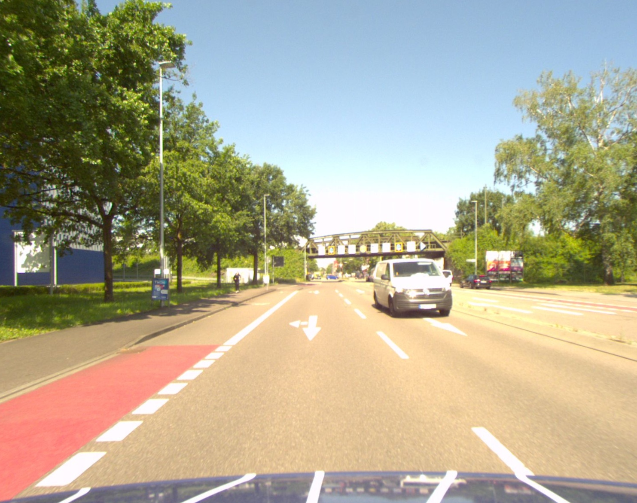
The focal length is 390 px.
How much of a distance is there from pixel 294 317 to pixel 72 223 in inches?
699

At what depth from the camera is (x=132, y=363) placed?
743 centimetres

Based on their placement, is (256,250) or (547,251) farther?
(547,251)

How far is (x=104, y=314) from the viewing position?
536 inches

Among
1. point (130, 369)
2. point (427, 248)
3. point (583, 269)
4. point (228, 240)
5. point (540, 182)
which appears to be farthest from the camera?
point (427, 248)

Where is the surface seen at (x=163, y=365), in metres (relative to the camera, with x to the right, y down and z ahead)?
(-2.88, 2.12, 7.17)

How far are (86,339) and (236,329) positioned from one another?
3.86 metres

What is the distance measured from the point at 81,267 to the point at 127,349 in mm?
51285

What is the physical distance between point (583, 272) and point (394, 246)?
28748 mm

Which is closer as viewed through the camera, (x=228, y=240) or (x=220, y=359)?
(x=220, y=359)

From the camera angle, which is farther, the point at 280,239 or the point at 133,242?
the point at 280,239

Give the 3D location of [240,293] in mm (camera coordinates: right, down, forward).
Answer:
(-5869, 3180, 29202)

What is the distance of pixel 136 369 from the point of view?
6.98m

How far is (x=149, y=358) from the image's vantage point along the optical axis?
25.6 feet

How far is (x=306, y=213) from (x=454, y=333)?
130ft

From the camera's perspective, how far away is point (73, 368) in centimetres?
707

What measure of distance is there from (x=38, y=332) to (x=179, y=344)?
392 centimetres

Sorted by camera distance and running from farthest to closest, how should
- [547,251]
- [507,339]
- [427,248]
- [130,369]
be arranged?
[427,248] > [547,251] > [507,339] > [130,369]

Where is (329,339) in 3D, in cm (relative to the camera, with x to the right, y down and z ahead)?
(26, 215, 942)

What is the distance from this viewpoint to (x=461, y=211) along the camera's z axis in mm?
78871

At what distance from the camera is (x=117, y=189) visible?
17836 mm

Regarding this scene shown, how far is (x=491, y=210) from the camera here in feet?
227

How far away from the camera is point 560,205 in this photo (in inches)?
1152
